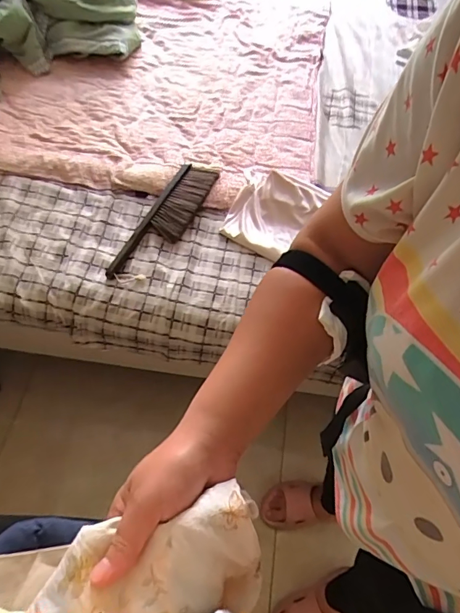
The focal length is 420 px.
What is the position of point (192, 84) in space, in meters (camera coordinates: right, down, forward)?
(-0.120, -0.717, 1.352)

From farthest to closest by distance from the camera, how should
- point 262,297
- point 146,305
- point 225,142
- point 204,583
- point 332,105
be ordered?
point 332,105 > point 225,142 > point 146,305 > point 262,297 > point 204,583

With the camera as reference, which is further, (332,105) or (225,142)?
(332,105)

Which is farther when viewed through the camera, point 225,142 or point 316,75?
point 316,75

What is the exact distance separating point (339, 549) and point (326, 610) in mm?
144

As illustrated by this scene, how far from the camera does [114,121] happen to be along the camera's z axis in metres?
1.205

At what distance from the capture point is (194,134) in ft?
3.873

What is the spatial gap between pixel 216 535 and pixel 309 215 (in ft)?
2.786

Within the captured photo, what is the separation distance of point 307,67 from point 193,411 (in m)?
1.421

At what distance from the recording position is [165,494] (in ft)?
0.893

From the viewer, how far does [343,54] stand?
56.78 inches

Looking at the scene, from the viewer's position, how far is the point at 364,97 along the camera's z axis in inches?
52.01

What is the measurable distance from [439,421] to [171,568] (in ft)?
0.597

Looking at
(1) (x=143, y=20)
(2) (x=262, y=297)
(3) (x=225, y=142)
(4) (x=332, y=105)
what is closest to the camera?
(2) (x=262, y=297)

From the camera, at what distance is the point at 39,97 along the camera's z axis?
3.974 feet

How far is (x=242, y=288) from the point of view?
92.2 centimetres

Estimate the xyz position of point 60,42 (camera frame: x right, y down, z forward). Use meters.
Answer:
(-0.530, -0.823, 1.305)

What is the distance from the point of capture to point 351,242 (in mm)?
346

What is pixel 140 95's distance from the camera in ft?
4.190

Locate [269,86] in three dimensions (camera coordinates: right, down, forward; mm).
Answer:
(125, -697, 1330)

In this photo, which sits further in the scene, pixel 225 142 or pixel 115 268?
pixel 225 142

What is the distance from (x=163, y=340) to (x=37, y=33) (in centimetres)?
104.8

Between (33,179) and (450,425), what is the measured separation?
1.093 metres
